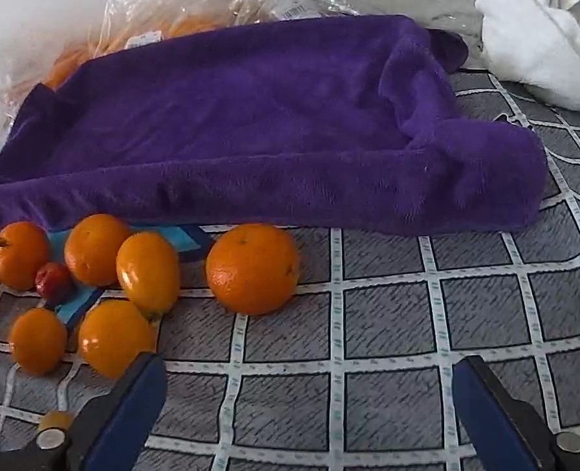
Find the distance between the spot at pixel (557, 437) and the camera. Give it in cm. Number only.
Answer: 6.1
Which object has the greater depth, the spot at pixel (436, 10) or the spot at pixel (22, 323)?
Answer: spot at pixel (436, 10)
How far is the spot at pixel (22, 323) away from the spot at pixel (540, 290) (cm)? Number only.
Answer: 24.5
what is distance of the spot at pixel (491, 302) to the camera
Give it in cm. Number only.
Answer: 15.3
Estimate how far from the lens the spot at pixel (540, 290) is. Give it in cm. Number only.
Answer: 15.1
Estimate the distance from the camera to the spot at pixel (275, 393). Give it in cm. Number only.
Answer: 14.8
How far is the spot at pixel (316, 424) from me, looking through this camera (cm)? Number only.
Answer: 13.6
